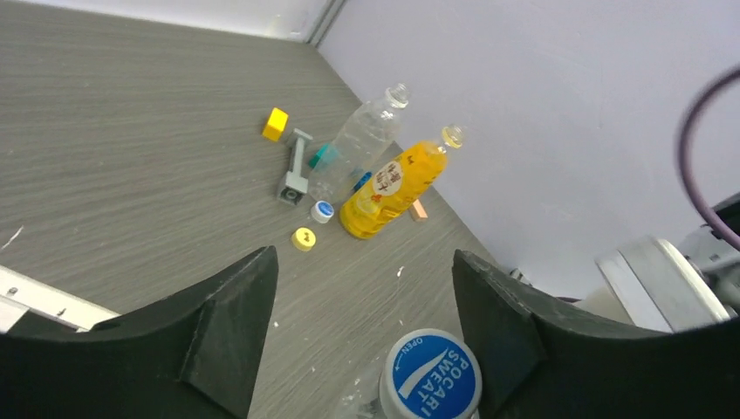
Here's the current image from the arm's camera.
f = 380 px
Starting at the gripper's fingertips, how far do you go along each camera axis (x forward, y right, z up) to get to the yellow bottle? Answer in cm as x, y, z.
(35.2, 3.9, 5.2)

